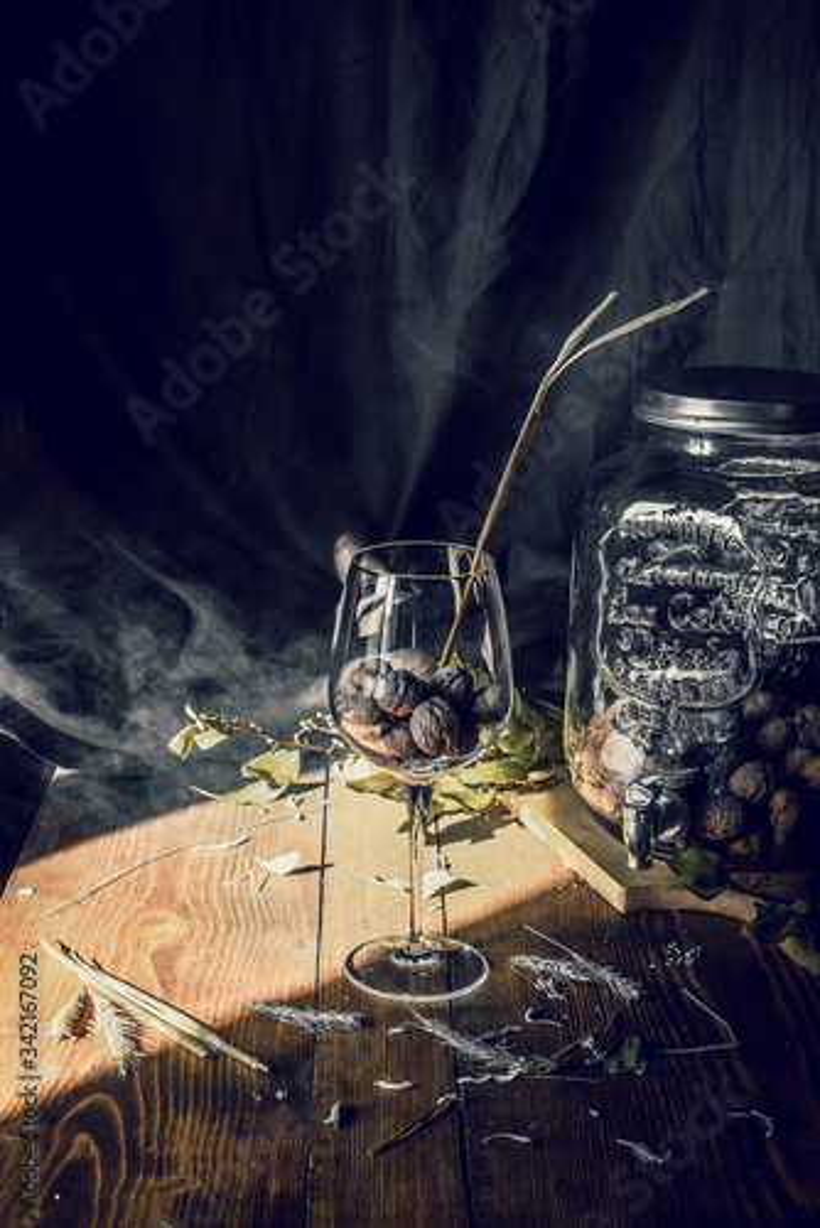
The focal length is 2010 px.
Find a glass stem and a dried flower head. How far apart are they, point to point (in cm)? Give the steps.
Glass stem: pixel (416, 851), depth ≈ 98.3 cm
Dried flower head: pixel (116, 1035), depth ≈ 91.9 cm
Gap in the image plane ≈ 15.7 cm
Depth gap = 98.3 - 91.9 = 6.4 cm
Total distance = sqrt(gap in the image plane^2 + depth gap^2) = sqrt(15.7^2 + 6.4^2) = 17.0 cm
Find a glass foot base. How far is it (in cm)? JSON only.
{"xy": [416, 968], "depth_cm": 97.1}
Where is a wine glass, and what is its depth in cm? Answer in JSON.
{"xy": [418, 718], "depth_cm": 93.0}
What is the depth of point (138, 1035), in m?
0.924
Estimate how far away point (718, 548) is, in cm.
106.3
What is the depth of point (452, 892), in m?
1.046
